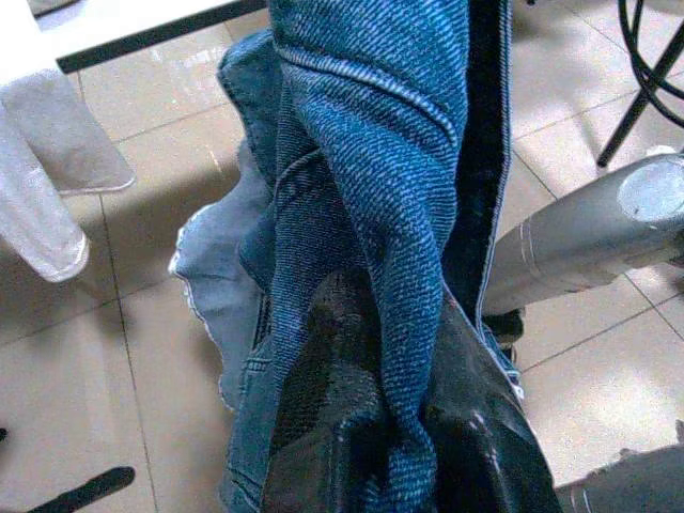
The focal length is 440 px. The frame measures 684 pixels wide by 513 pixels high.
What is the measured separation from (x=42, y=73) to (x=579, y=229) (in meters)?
0.485

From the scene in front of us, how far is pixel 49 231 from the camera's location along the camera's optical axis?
0.446m

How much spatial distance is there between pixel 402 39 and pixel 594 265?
1.259ft

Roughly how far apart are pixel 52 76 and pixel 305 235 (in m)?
0.394

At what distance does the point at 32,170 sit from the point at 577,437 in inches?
37.80

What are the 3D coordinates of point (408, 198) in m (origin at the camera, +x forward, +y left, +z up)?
(0.062, -0.009, 0.009)

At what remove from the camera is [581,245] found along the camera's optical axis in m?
0.379

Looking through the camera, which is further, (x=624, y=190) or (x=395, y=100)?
(x=624, y=190)

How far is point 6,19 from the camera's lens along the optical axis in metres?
0.357

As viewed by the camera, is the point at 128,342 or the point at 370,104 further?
the point at 128,342

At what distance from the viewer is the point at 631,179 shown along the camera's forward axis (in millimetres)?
349

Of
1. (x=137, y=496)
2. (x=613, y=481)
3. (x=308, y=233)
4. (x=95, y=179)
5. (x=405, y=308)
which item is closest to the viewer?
(x=405, y=308)

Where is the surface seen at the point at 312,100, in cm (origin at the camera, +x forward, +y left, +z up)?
(7.5, 0.6, 2.7)

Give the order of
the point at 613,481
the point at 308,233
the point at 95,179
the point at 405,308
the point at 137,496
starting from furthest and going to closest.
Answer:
the point at 137,496 > the point at 95,179 > the point at 613,481 > the point at 308,233 > the point at 405,308

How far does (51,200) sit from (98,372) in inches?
25.68

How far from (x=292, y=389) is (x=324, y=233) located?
0.151 ft

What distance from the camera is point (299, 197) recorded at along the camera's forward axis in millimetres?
105

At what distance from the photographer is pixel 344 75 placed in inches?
2.81

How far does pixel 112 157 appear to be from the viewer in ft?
1.481

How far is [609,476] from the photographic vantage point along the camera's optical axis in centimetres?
34.7

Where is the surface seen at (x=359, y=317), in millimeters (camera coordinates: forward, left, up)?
(68, -2, -9)

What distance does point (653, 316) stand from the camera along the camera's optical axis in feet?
2.989

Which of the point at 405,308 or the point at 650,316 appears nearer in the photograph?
the point at 405,308
